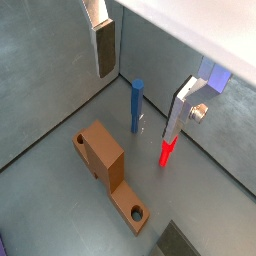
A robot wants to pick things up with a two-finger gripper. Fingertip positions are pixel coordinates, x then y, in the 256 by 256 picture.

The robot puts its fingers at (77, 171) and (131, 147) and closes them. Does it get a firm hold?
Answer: Yes

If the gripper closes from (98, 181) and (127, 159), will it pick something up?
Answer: Yes

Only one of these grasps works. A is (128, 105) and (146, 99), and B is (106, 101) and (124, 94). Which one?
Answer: A

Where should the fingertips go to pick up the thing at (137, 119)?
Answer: [[125, 99], [147, 101]]

